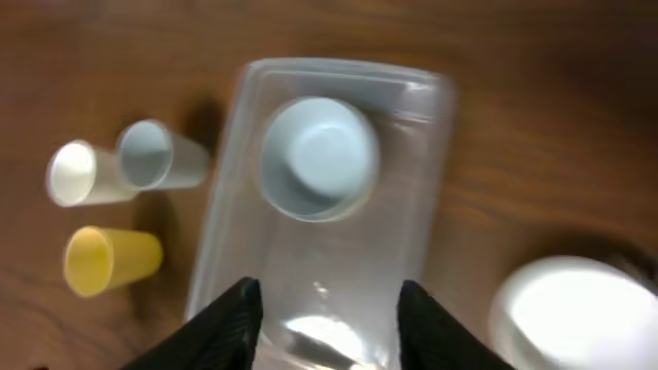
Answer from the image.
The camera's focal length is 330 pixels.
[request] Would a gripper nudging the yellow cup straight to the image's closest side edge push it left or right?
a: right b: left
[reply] b
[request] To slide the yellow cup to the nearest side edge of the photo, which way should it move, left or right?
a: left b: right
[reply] a
